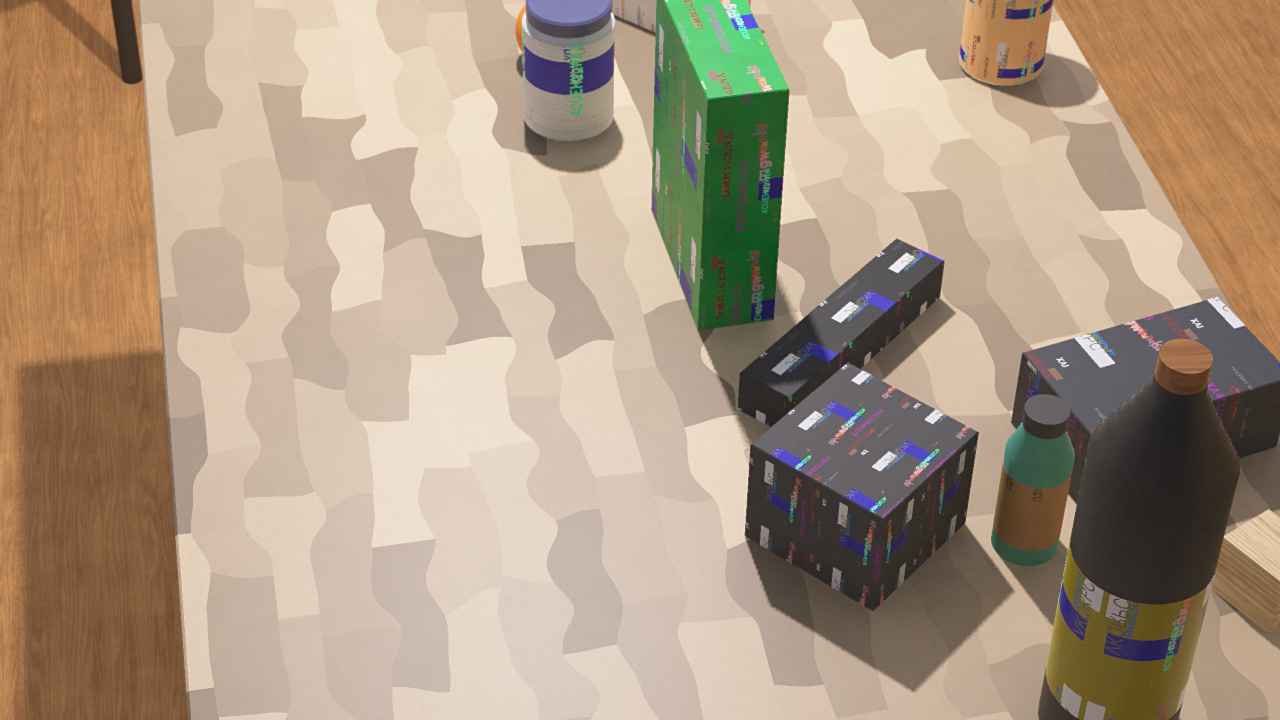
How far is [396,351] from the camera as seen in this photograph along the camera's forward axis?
1820mm

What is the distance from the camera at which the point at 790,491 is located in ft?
5.31

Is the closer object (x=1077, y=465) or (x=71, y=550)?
(x=1077, y=465)

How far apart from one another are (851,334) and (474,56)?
0.51m

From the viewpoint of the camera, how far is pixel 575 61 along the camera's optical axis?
1.97 m

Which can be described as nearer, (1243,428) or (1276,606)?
(1276,606)

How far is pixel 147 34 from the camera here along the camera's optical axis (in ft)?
7.01

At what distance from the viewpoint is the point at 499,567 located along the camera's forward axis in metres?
1.65

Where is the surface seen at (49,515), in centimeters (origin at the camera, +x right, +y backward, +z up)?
(-65.6, -267.9, -17.3)

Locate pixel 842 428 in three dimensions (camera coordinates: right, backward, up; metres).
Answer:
(0.137, -1.633, -0.046)

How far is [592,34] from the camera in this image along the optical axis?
1.96m

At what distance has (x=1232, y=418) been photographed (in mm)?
1711

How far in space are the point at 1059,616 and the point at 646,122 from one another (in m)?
0.71

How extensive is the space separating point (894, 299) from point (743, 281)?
0.376ft

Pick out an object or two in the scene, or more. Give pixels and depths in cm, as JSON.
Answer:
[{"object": "jar", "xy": [568, 68], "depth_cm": 196.9}]

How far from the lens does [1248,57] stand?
3.41 m

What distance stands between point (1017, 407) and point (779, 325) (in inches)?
7.97

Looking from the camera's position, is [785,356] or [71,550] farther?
[71,550]
